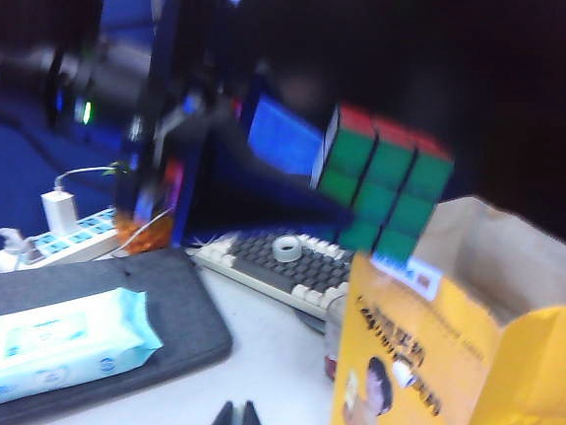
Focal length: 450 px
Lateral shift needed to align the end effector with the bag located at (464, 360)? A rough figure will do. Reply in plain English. 4 in to the right or so.
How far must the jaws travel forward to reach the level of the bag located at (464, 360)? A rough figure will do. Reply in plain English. Estimated 4 in.
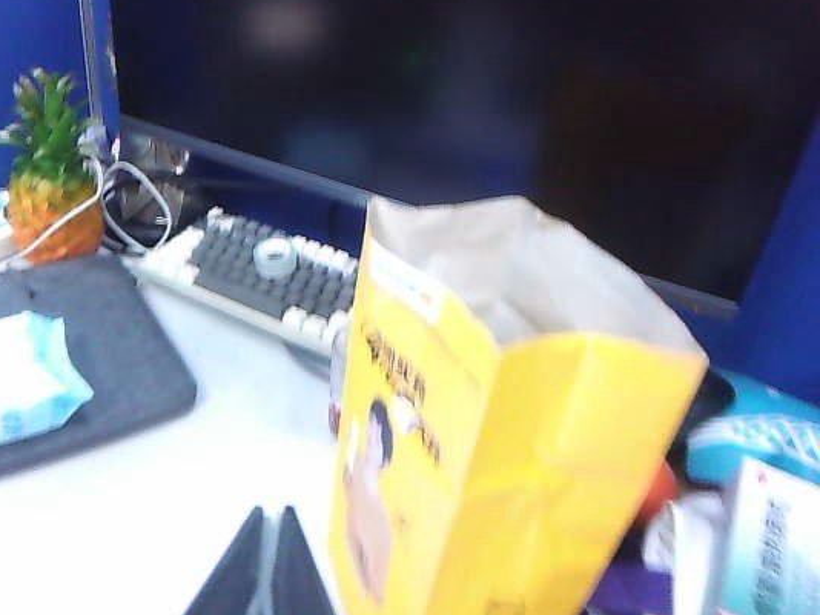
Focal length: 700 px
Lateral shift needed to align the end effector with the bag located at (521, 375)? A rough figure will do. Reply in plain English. 3 in to the right or so.
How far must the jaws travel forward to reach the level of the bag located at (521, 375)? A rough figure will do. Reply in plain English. Estimated 6 in.
